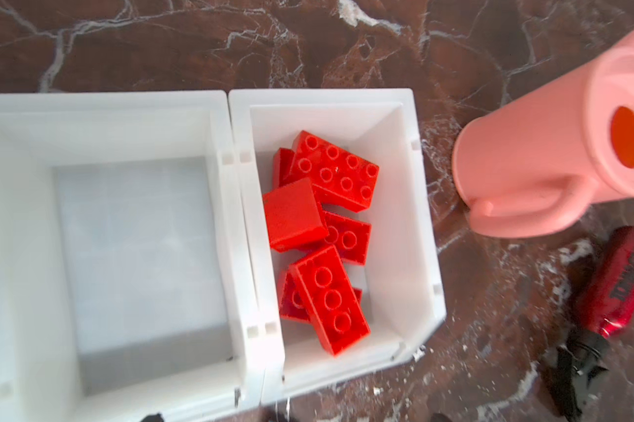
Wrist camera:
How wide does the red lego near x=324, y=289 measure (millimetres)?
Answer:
35mm
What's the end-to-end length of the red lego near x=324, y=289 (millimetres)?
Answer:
65mm
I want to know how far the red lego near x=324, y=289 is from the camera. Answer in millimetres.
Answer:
225mm
